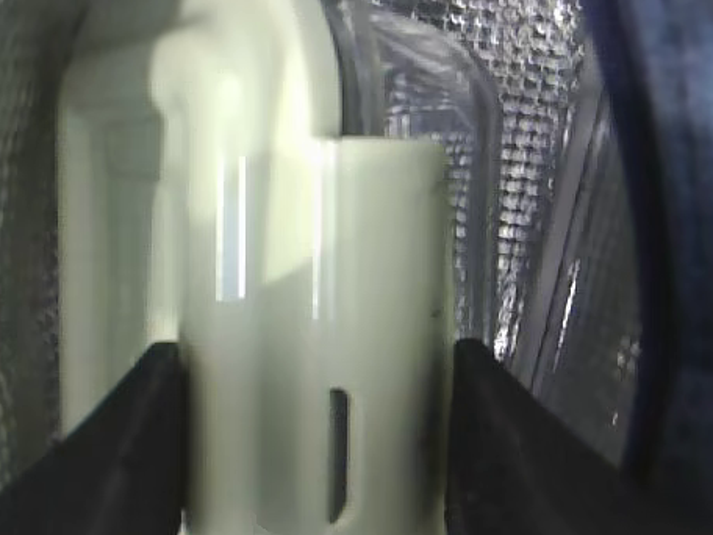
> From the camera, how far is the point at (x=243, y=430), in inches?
4.0in
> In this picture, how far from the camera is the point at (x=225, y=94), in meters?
0.097m
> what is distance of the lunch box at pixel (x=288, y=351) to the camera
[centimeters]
9.7cm
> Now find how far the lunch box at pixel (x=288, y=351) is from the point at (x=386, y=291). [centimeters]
1.5cm
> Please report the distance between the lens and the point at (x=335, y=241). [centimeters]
9.3cm
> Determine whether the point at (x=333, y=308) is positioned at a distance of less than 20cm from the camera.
yes
